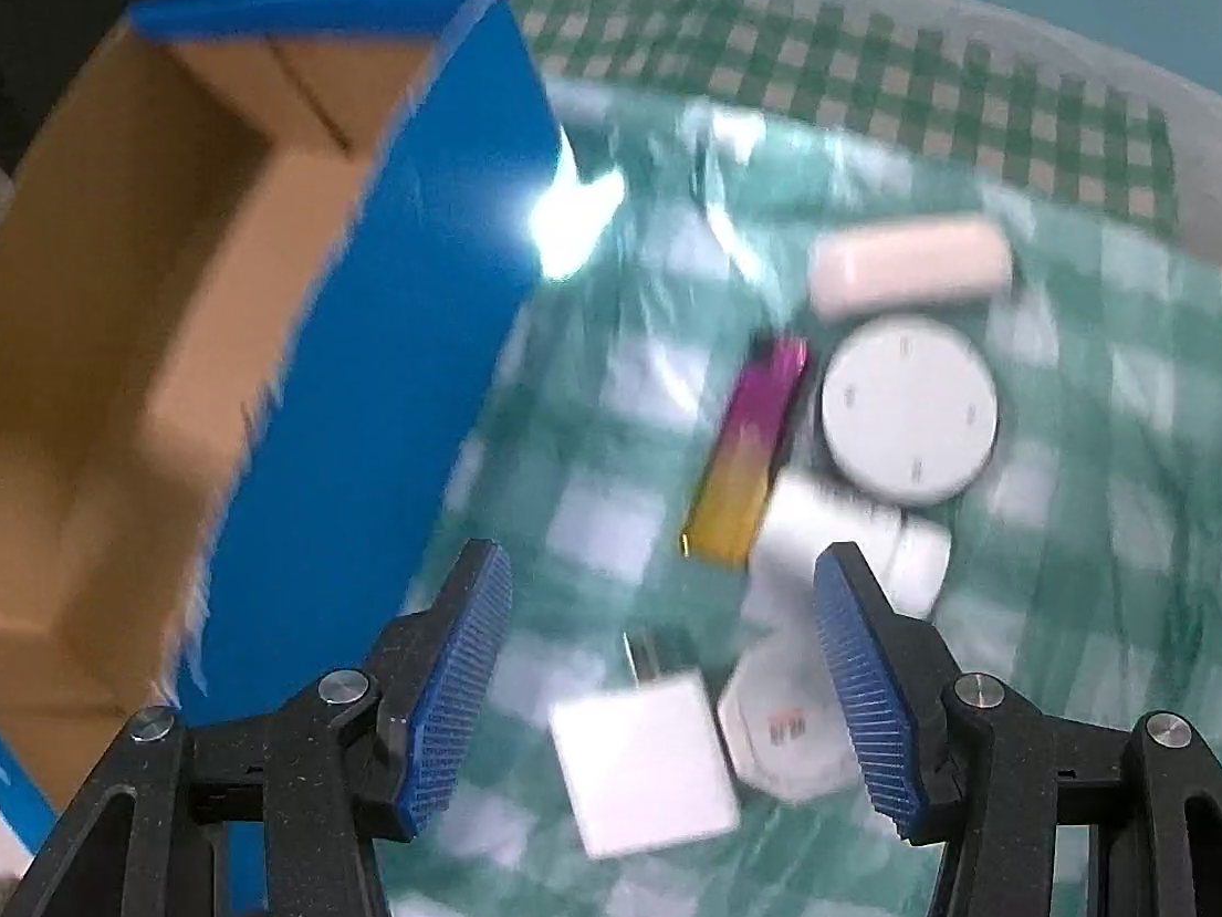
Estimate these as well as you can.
Operator: Would the centre of the photo get closer to the round white disc near (910, 407) if the round white disc near (910, 407) were nudged slightly leftward?
Robot: yes
Operator: To crop the white square charger near (645, 761) out of the photo while keeping the white bar near (910, 261), which edge should you trim from: bottom or top?
Robot: bottom
Operator: If you flipped this picture across its vertical axis, on which side of the white square charger near (645, 761) would the white bar near (910, 261) be: right or left?
Robot: left
Operator: Viewed from the camera, which direction does the white square charger near (645, 761) move if it trades places with the round white disc near (910, 407): left or right?
Robot: right
